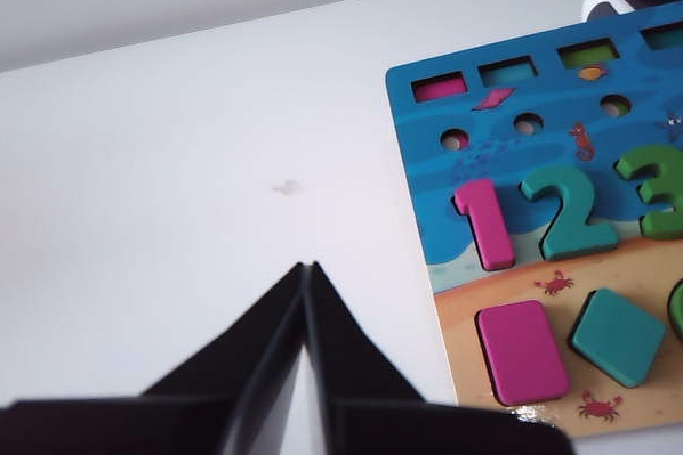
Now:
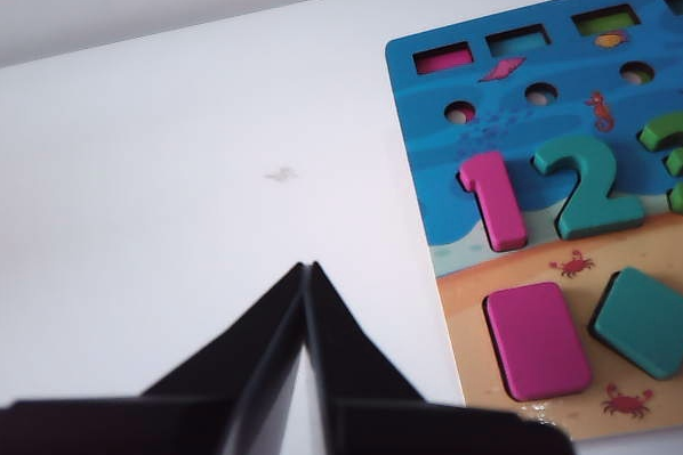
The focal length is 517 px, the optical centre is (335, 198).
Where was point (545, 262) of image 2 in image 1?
[530, 281]
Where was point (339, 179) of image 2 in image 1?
[341, 193]
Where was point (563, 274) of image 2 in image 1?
[546, 292]
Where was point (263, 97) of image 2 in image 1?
[265, 108]
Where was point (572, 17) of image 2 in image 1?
[558, 50]
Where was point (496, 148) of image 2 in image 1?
[487, 175]
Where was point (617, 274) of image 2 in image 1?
[593, 293]
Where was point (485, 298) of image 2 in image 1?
[477, 313]
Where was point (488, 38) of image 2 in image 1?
[480, 68]
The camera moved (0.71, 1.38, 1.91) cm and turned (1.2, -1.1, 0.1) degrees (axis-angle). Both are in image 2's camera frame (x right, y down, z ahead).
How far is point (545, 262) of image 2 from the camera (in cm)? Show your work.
Match in image 1: (530, 281)
Lens distortion: small
Without the rotation = (530, 281) rotated by (-1.2, 1.1, -0.1) degrees = (542, 292)
Parallax in y = 292 - 262 = 30 px
Pixels from centre = 292 - 198 = 94 px
Depth = (focal length * move down - pixels from centre * move ahead) / parallax = (517 * 1.38 - 94 * 1.91) / 30 = (713.46 - 179.54) / 30 = 533.92 / 30 = 17.8 cm
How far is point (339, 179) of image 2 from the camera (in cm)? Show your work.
Match in image 1: (341, 193)
Lens distortion: small
Without the rotation = (341, 193) rotated by (-1.2, 1.1, -0.1) degrees = (351, 204)
Parallax in y = 204 - 179 = 25 px
Pixels from centre = 204 - 198 = 6 px
Depth = (focal length * move down - pixels from centre * move ahead) / parallax = (517 * 1.38 - 6 * 1.91) / 25 = (713.46 - 11.46) / 25 = 702 / 25 = 28.1 cm
